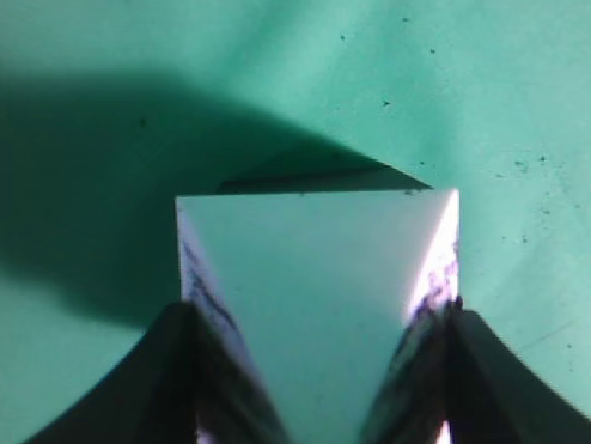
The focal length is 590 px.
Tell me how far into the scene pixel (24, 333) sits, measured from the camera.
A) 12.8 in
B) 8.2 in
B

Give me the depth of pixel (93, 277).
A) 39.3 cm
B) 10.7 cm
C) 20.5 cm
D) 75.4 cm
C

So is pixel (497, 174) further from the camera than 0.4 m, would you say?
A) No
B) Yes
A

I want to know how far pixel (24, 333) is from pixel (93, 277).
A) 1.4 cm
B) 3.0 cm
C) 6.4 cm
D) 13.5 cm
B

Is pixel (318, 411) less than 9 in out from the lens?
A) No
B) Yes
B

